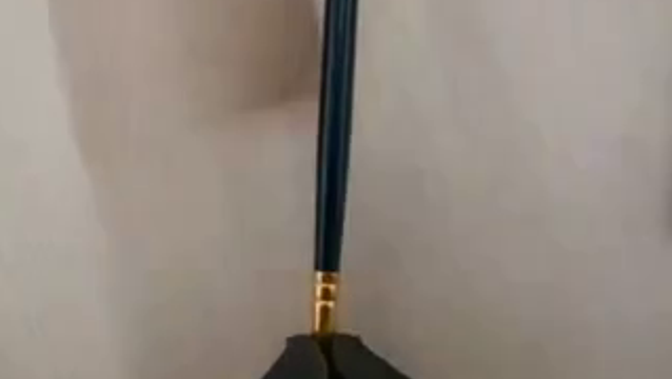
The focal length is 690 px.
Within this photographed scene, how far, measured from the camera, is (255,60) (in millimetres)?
121

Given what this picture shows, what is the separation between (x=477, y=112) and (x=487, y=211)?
1.6 cm

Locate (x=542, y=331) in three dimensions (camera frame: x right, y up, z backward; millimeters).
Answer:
(32, -22, -110)

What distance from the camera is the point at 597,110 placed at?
114 millimetres

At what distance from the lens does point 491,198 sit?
11.4cm

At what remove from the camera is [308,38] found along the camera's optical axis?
4.72 inches

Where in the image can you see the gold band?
[325,300]

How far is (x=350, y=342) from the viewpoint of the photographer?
0.333 feet

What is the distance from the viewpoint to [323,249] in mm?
112

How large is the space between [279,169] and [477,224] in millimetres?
34

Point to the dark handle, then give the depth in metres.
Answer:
[336, 57], 0.116 metres

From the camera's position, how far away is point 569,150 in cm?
11.3

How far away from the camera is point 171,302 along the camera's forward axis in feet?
0.384

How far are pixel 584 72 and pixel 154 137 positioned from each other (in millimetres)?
72

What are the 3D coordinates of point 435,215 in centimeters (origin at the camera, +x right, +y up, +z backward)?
(1.6, -0.5, -11.4)

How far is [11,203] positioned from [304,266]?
57 mm
